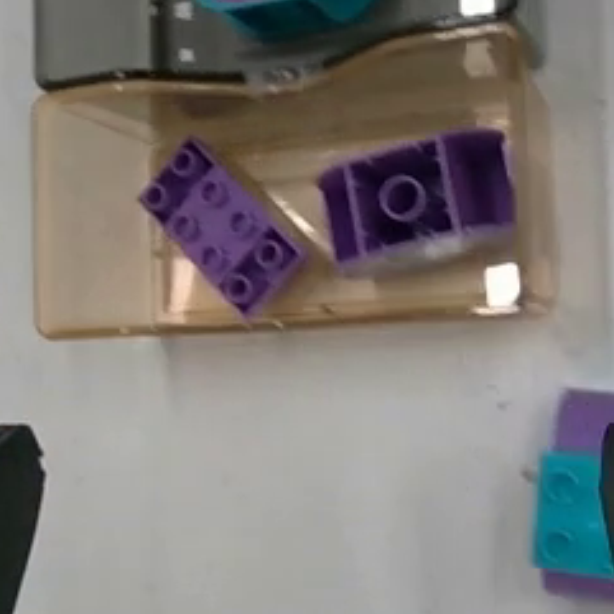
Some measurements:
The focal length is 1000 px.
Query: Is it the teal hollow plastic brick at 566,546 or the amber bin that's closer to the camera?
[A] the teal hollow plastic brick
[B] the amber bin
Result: A
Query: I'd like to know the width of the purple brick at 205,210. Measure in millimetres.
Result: 31 millimeters
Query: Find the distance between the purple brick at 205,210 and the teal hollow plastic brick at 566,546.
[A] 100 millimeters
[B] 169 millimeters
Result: B
